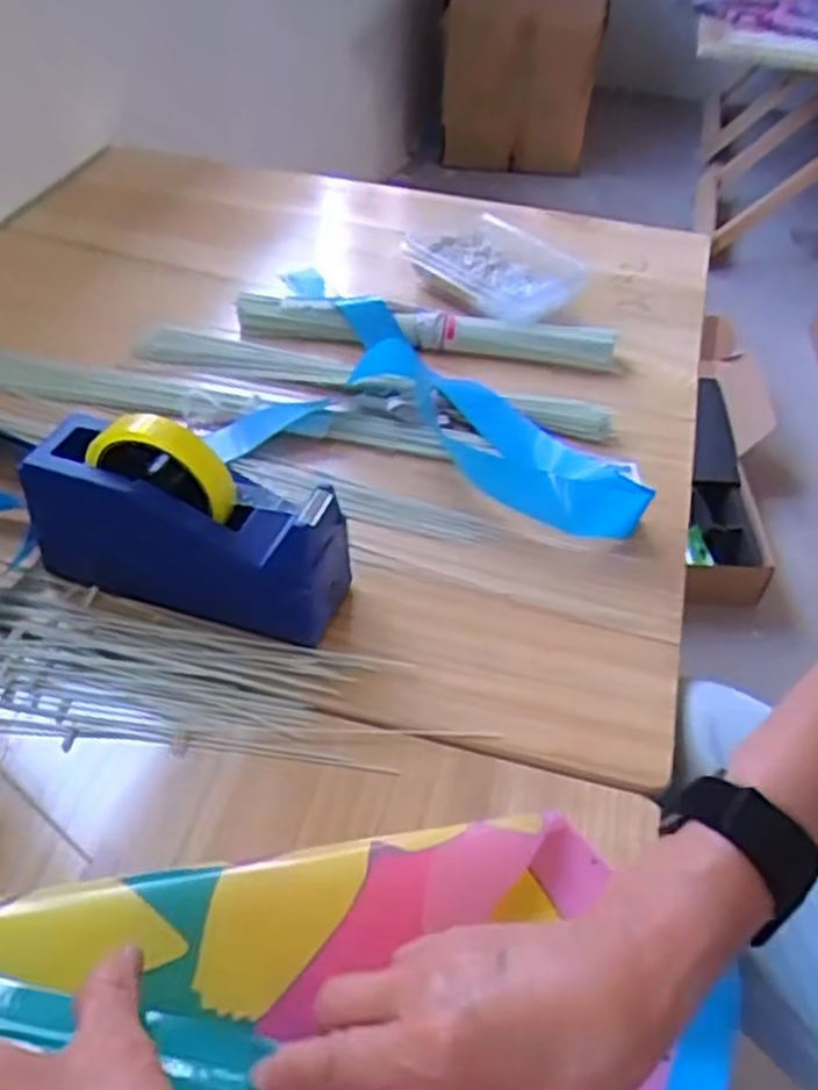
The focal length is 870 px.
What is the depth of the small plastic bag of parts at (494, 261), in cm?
91.1
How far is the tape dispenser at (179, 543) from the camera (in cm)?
57.0
